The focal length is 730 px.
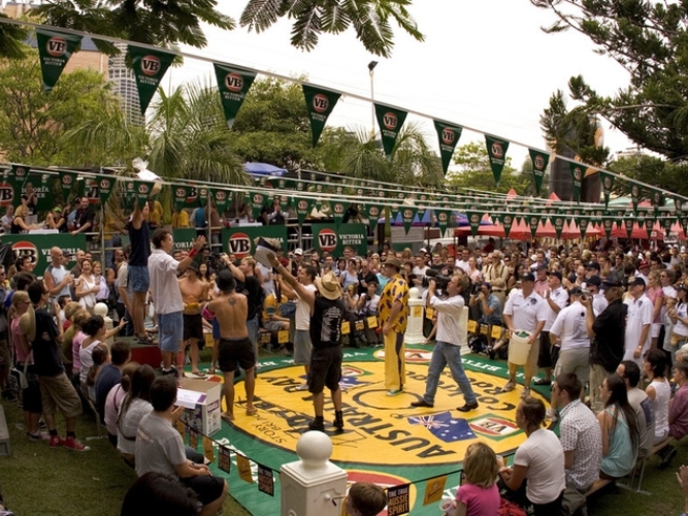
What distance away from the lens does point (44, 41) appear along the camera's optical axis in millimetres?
6862

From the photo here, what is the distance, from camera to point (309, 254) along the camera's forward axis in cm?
1609

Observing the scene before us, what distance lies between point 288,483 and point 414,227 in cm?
2167

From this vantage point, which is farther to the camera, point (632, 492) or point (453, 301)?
point (453, 301)

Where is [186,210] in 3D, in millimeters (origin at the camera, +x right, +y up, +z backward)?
(-4550, 1382, -20833)

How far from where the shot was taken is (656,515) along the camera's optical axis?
6637 mm

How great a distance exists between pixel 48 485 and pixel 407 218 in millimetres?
11906

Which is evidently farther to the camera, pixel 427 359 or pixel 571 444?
pixel 427 359

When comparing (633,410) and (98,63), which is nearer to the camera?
(633,410)

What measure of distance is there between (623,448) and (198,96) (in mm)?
19212

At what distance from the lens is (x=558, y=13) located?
1533 centimetres

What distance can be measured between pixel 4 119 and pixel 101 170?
45.9 ft

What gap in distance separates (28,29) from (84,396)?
14.4ft

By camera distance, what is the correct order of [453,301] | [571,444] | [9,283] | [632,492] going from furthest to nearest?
[9,283], [453,301], [632,492], [571,444]

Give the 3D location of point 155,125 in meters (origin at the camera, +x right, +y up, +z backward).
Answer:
(-6.02, 4.23, -23.03)

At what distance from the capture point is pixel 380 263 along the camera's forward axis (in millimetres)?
16619

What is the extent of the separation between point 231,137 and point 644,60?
23.7 meters

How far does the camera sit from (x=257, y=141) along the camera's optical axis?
4004 cm

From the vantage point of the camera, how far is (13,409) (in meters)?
9.03

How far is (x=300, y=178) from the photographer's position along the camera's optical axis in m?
24.2

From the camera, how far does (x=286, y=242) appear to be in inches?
705

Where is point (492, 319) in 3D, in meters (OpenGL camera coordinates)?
(2.71, -1.12, -13.40)

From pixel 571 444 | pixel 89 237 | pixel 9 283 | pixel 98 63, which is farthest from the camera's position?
pixel 98 63
